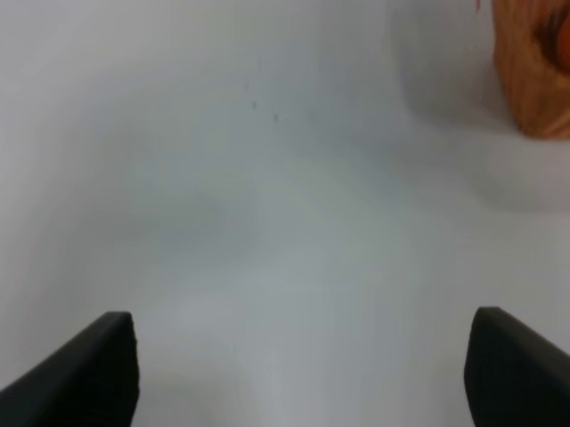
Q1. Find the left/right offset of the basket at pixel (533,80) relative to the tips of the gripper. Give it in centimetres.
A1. 18.5 centimetres to the right, approximately.

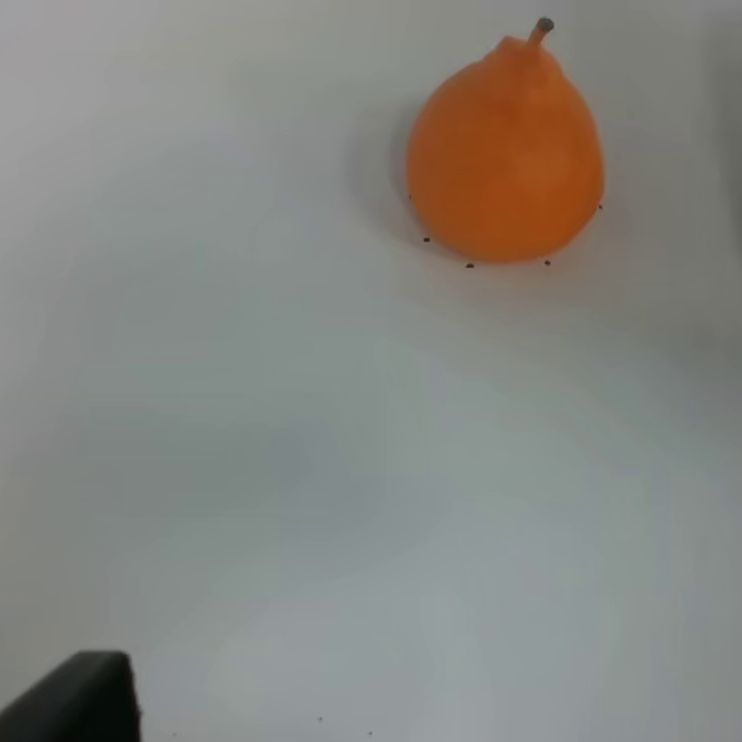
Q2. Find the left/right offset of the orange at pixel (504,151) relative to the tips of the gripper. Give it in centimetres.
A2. 1.7 centimetres to the right, approximately.

